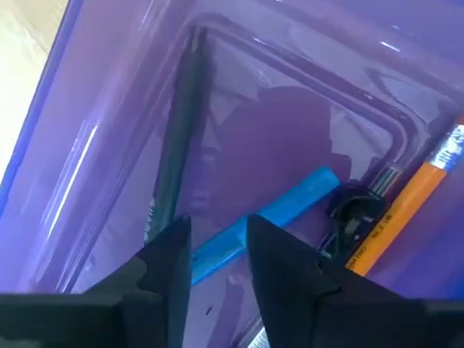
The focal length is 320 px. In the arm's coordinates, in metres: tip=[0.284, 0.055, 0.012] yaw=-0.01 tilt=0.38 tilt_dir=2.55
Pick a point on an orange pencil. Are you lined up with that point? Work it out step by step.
Orange pencil: at (462, 135)
Spot straight below the gripper: (235, 210)
Error right in the image ≈ 0.077 m
Error up in the image ≈ 0.032 m
Image right, in the arm's axes = (cos(yaw), sin(yaw)) = (cos(-0.01), sin(-0.01)) = (1.000, -0.010)
Image up, in the arm's axes = (-sin(yaw), cos(yaw)) = (0.010, 1.000)
Move = error right × image right + error up × image up = 0.077 × (1.000, -0.010) + 0.032 × (0.010, 1.000) = (0.077, 0.031) m
New position = tip + move = (0.284, 0.055) + (0.077, 0.031) = (0.361, 0.086) m
Length of the move = √(0.077² + 0.031²) = 0.083 m
Lined up (within 0.02 m)? 0.083 ≥ 0.02, so no
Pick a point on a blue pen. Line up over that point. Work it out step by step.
Blue pen: at (223, 247)
Spot straight below the gripper: (235, 210)
Error right in the image ≈ 0.000 m
Error up in the image ≈ -0.010 m
Image right, in the arm's axes = (cos(yaw), sin(yaw)) = (cos(-0.01), sin(-0.01)) = (1.000, -0.010)
Image up, in the arm's axes = (-sin(yaw), cos(yaw)) = (0.010, 1.000)
Move = error right × image right + error up × image up = 0.000 × (1.000, -0.010) + (-0.010) × (0.010, 1.000) = (0.000, -0.010) m
New position = tip + move = (0.284, 0.055) + (0.000, -0.010) = (0.284, 0.045) m
Length of the move = √(0.000² + (-0.010)²) = 0.010 m
Lined up before moving (within 0.02 m)? 0.010 < 0.02, so yes
